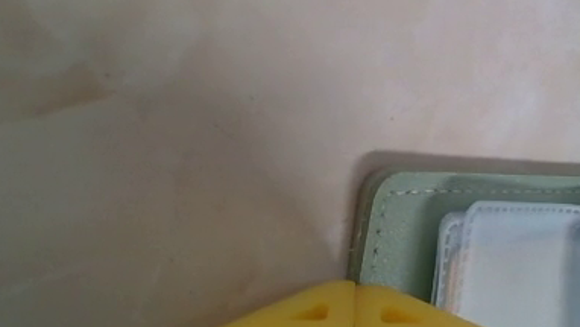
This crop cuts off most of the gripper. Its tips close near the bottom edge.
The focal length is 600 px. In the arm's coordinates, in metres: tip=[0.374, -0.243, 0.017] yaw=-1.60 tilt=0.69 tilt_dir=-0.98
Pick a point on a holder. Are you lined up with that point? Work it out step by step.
Holder: pixel (406, 210)
Going straight down, the gripper lands at: (346, 309)
Gap right in the image ≈ 0.010 m
Gap up in the image ≈ 0.015 m
Image right, in the arm's axes = (cos(yaw), sin(yaw)) = (cos(-1.60), sin(-1.60)) = (-0.029, -1.000)
Image up, in the arm's axes = (-sin(yaw), cos(yaw)) = (1.000, -0.029)
Move = gap right × image right + gap up × image up = 0.010 × (-0.029, -1.000) + 0.015 × (1.000, -0.029) = (0.015, -0.010) m
Target = tip + move = (0.374, -0.243) + (0.015, -0.010) = (0.389, -0.253) m
Distance to move = √(0.015² + (-0.010)²) = 0.018 m
Lined up (within 0.02 m)? 0.018 < 0.02, so yes
